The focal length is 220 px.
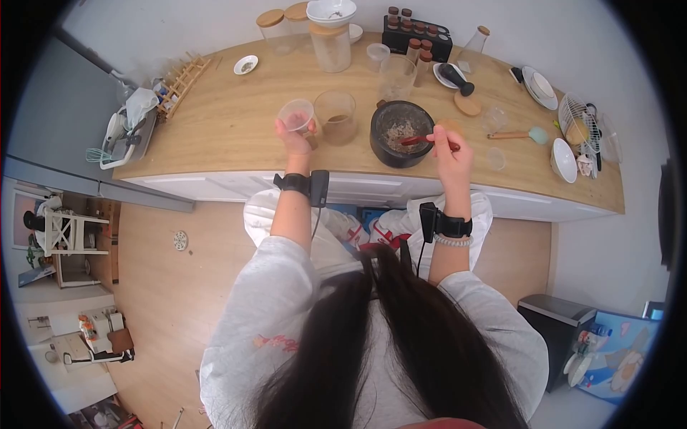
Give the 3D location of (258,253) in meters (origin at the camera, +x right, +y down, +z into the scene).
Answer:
(-0.135, 0.062, 0.353)

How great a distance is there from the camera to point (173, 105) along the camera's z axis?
1.862ft

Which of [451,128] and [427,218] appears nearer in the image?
[427,218]

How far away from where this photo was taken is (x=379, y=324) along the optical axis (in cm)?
26.9

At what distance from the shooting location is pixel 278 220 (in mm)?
389

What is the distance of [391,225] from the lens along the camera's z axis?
802mm

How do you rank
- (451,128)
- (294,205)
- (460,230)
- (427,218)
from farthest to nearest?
(451,128), (294,205), (427,218), (460,230)

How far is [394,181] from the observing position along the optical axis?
24.79 inches

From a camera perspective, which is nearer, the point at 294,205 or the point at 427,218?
the point at 427,218

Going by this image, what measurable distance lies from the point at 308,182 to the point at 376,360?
0.323m

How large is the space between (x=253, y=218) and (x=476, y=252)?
0.601 m

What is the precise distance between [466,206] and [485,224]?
283 millimetres

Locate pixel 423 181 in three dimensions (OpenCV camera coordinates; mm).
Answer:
(249, -103, 613)

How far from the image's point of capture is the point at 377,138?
0.411 metres

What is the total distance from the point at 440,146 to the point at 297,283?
0.305 metres

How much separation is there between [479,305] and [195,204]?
5.459 ft

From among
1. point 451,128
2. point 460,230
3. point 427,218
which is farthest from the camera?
point 451,128

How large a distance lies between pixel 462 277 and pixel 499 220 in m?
1.181

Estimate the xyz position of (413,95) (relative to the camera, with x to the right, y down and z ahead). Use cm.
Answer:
(20.0, -32.1, 50.2)

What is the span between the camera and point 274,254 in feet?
1.139

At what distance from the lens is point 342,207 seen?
1.054m

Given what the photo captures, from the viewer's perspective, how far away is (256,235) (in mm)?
559

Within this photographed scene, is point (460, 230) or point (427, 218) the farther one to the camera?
point (427, 218)
